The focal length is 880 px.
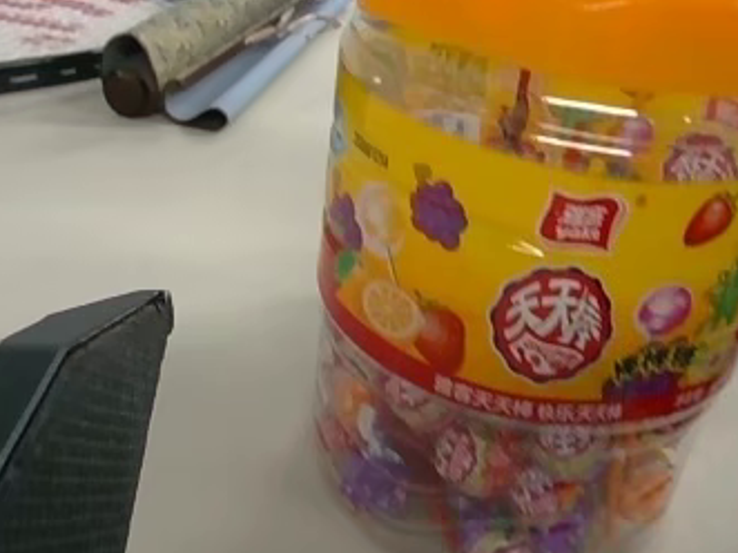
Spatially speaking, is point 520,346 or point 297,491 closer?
point 520,346

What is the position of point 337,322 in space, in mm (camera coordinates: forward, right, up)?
(213, -7, -11)

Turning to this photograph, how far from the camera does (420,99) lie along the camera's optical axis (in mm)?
166

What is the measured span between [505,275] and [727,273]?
0.044 metres

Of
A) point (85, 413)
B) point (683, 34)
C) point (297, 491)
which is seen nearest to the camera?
point (85, 413)

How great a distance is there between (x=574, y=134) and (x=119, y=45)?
35.8 centimetres

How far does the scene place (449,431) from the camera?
200 mm

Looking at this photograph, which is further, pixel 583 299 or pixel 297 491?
pixel 297 491

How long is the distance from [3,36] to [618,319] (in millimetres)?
482

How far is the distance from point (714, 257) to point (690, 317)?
0.046 feet

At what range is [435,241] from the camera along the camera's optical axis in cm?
17.6

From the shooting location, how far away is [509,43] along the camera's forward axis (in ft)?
0.496

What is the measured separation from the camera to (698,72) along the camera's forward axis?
146 millimetres

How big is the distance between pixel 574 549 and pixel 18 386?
0.174m

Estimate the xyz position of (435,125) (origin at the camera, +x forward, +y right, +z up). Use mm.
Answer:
(166, 13, 28)

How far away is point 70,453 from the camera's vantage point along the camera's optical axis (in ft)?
0.239

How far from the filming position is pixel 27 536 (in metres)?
0.066

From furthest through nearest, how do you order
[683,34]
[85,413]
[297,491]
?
[297,491], [683,34], [85,413]

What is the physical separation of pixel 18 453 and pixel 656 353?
137 millimetres

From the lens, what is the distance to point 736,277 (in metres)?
0.170

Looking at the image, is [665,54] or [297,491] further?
[297,491]

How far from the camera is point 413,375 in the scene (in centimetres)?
19.6

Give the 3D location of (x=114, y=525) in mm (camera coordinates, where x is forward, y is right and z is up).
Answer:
(84, -24, -24)
